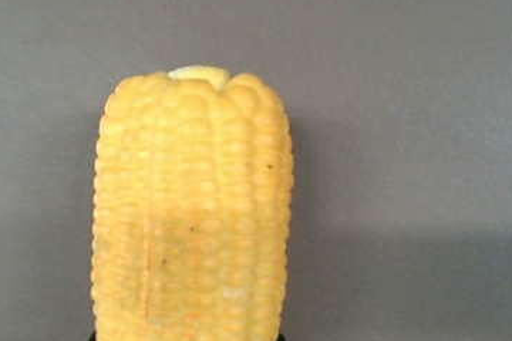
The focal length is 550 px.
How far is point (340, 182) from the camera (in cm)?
17.4
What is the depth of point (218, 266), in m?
0.124
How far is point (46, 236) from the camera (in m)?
0.177
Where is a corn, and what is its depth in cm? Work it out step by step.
Pixel: (192, 183)
Edges: (92, 283), (283, 290)
Apparent size = sqrt((283 - 92)**2 + (290 - 283)**2) = 191 px
Real size ~ 4.5 cm
Distance from the camera = focal length * real size / apparent size = 550 * 4.5 / 191 = 13.0 cm
